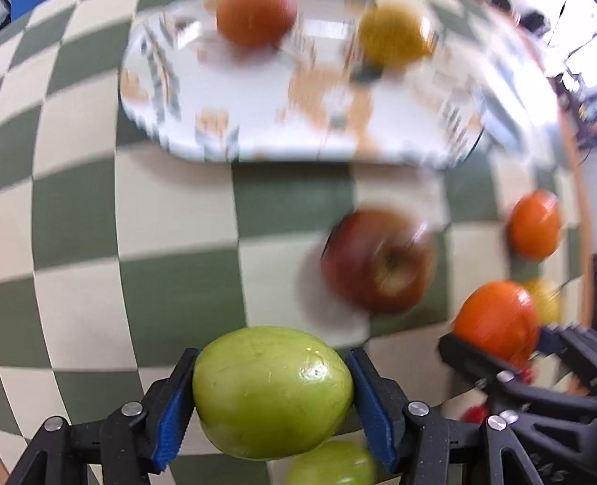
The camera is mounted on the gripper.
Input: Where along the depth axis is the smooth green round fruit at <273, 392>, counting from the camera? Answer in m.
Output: about 0.076 meters
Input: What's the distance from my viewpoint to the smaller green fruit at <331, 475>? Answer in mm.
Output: about 129 millimeters
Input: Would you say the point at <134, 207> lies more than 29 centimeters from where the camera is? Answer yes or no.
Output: no
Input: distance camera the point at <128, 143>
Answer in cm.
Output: about 15.3 centimeters
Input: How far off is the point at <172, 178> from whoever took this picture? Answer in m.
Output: about 0.159 meters
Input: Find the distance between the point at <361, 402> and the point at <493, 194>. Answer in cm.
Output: about 21.5 centimeters
